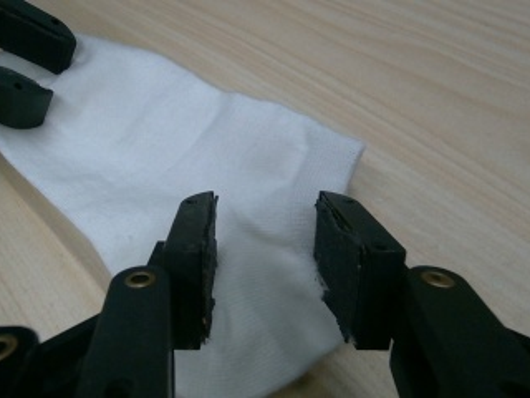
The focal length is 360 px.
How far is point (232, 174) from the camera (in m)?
0.11
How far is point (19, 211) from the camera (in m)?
0.14
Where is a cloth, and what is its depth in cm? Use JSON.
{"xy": [148, 138], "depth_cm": 13.6}
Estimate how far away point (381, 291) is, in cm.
6.9
